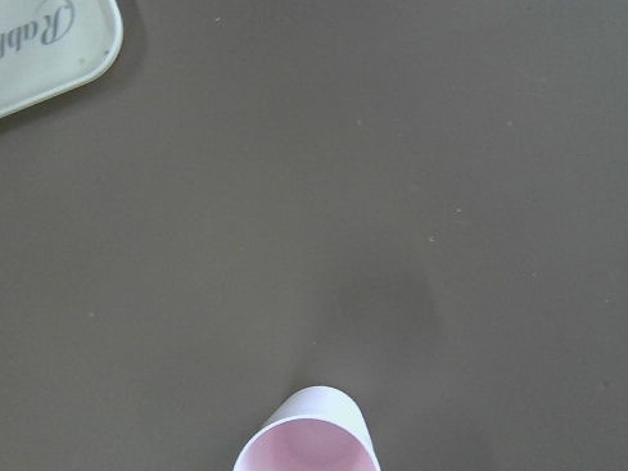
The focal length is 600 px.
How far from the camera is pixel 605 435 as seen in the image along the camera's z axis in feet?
1.21

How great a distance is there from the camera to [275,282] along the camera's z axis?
38.1cm

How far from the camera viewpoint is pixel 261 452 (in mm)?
357

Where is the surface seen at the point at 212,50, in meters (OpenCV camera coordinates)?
(-0.064, -0.116, 0.376)

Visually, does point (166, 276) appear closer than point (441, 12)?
No

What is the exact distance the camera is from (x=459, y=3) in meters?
0.36

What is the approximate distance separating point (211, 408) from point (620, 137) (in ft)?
1.01

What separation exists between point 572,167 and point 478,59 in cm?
8.9

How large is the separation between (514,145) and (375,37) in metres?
0.11

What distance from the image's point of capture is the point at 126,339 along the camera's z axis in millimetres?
392

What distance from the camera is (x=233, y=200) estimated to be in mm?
380

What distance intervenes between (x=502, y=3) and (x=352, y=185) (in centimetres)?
14.6

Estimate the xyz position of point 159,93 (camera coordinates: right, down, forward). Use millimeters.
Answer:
(-97, -90, 381)

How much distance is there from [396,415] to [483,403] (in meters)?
0.06

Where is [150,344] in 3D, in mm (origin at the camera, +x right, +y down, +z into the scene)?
(-103, 69, 390)

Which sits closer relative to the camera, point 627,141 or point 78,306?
point 627,141

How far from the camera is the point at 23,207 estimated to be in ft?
1.29

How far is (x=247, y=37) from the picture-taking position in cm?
37.4

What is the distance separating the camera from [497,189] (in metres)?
0.36

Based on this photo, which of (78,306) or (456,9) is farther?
(78,306)

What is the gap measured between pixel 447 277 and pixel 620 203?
11.7 centimetres
